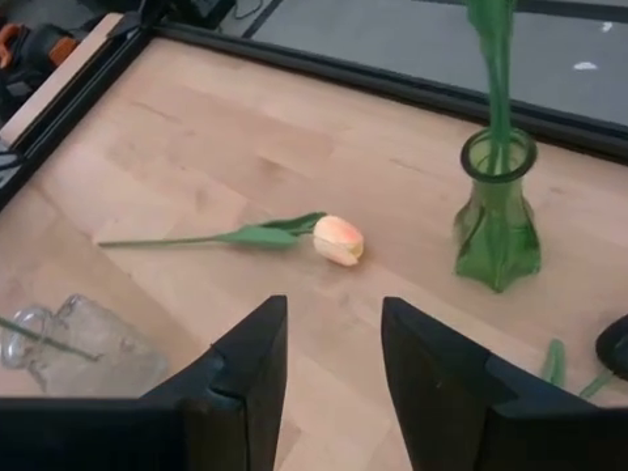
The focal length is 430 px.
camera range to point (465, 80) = 1493 mm.
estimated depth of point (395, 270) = 348 mm.
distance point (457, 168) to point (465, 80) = 1287 mm.
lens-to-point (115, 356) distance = 313 mm.
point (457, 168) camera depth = 372 mm.
